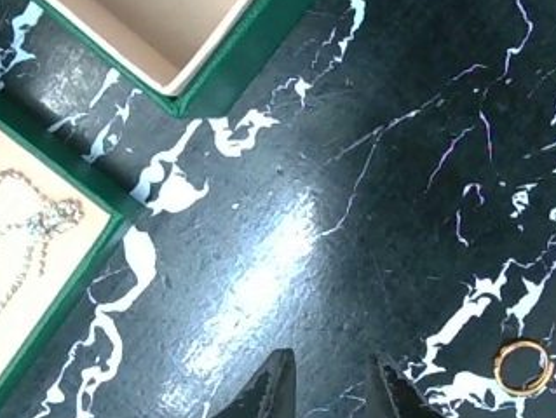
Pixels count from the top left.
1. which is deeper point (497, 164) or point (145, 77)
point (497, 164)
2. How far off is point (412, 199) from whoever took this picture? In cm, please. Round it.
25 centimeters
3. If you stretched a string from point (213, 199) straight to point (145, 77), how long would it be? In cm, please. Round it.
8 centimeters
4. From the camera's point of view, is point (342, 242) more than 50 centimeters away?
no
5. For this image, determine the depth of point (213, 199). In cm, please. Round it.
26 centimeters
